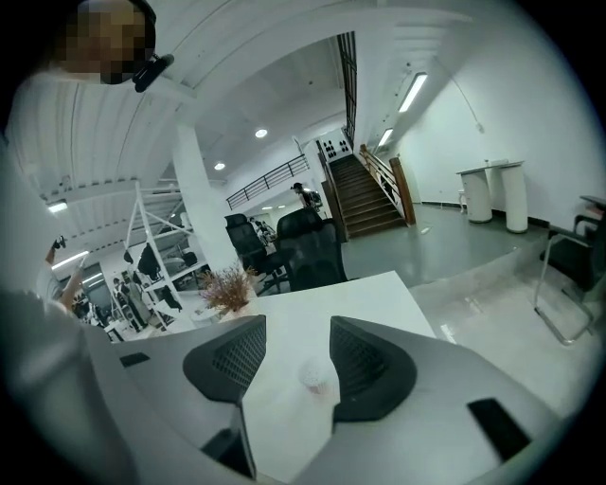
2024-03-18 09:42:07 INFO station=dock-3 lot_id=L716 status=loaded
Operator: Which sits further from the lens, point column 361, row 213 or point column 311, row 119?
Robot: point column 311, row 119
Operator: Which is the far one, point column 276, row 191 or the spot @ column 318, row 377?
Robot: point column 276, row 191
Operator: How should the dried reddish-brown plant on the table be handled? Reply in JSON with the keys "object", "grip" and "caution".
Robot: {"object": "dried reddish-brown plant", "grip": "hold it gently near the base", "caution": "avoid squeezing the thin, brittle-looking stems"}
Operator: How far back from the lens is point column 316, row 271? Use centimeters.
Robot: 99
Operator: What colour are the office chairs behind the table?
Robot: The office chairs are black.
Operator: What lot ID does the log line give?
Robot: L716
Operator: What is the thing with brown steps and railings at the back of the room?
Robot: A staircase
